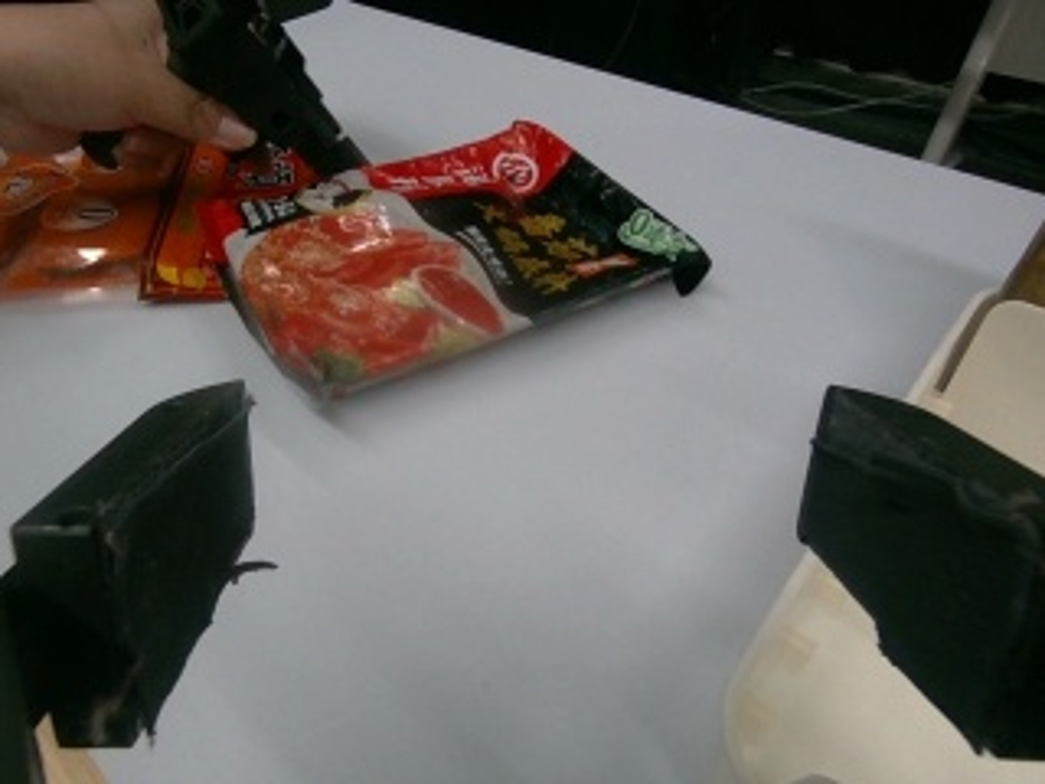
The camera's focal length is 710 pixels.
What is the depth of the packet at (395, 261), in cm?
34.8
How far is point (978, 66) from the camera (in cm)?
138.9
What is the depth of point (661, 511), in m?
0.255
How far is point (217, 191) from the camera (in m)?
0.406
